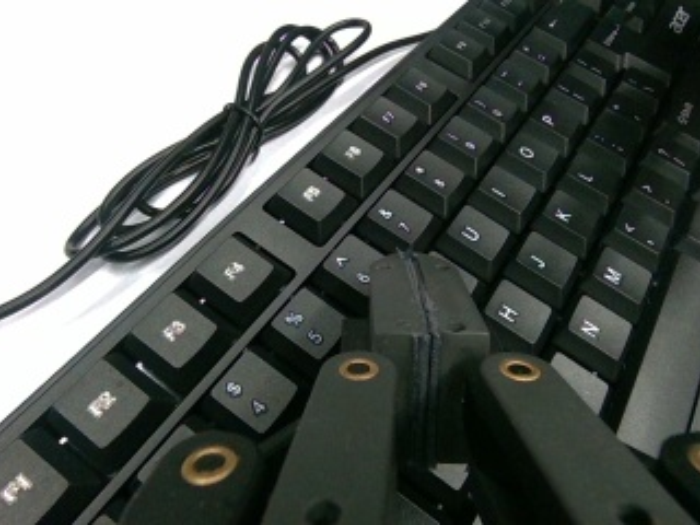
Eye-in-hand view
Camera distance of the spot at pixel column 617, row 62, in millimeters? Looks like 173 millimeters.
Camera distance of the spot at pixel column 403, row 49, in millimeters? Looks like 193 millimeters.
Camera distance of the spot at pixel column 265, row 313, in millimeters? Looks like 111 millimeters.
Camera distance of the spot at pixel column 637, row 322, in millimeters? Looks like 126 millimeters.
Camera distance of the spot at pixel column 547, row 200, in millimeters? Looks like 137 millimeters.
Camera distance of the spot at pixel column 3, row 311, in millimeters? Looks like 116 millimeters.
